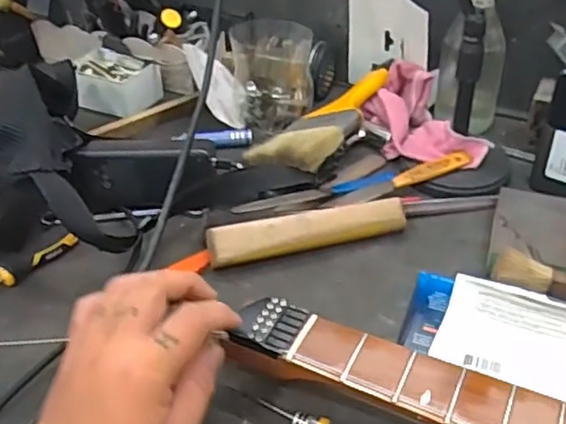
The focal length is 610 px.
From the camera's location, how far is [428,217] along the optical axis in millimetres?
587

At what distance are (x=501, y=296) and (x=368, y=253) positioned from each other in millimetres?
129

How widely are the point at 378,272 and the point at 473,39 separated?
0.757 feet

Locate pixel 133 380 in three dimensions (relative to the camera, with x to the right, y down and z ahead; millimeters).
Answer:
(-83, 93, 339)

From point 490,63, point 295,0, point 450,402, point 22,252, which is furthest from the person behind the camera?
point 295,0

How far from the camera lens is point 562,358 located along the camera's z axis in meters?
0.42

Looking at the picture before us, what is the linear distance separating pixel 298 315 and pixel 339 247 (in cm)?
15.1

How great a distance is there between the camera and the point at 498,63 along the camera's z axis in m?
0.66

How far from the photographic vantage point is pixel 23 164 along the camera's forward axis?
19.50 inches

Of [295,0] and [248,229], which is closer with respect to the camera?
[248,229]

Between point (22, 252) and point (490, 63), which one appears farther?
point (490, 63)

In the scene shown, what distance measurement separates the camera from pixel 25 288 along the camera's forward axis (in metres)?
0.52

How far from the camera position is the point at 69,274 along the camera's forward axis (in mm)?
535

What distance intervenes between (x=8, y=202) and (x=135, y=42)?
0.36 meters

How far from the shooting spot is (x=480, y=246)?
0.54 m

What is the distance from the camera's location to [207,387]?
38.3cm

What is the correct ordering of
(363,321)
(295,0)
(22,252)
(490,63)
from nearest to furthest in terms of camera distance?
(363,321) < (22,252) < (490,63) < (295,0)

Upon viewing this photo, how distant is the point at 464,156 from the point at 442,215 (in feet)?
0.24

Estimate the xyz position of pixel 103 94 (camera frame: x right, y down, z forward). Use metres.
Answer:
(-0.217, -0.141, 0.741)

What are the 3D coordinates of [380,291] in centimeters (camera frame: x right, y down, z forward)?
(8.2, 6.6, 51.0)

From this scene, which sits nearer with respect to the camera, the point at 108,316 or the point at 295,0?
the point at 108,316

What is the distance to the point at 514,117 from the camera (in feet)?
2.32

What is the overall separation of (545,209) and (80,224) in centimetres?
40.1
